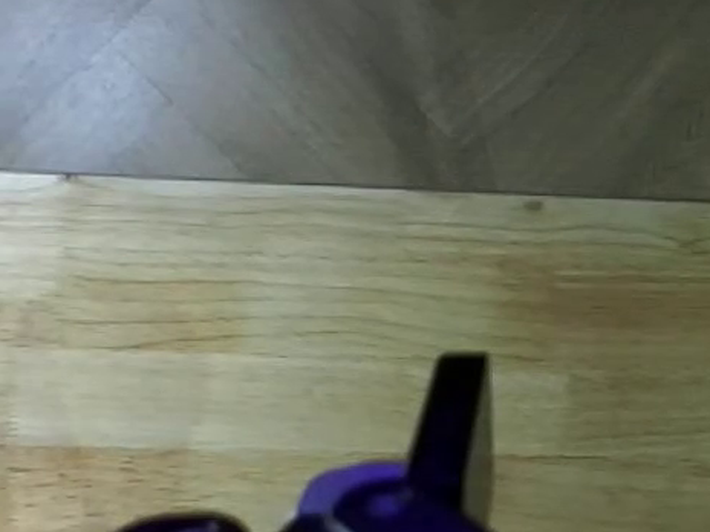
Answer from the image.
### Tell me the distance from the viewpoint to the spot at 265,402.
~23.6 inches

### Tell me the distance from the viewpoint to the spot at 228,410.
~23.7 inches

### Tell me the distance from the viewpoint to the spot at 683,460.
~22.9 inches

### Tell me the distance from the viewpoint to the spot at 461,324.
~23.0 inches

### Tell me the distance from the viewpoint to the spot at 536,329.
~22.9 inches

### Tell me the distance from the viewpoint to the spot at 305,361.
~23.4 inches

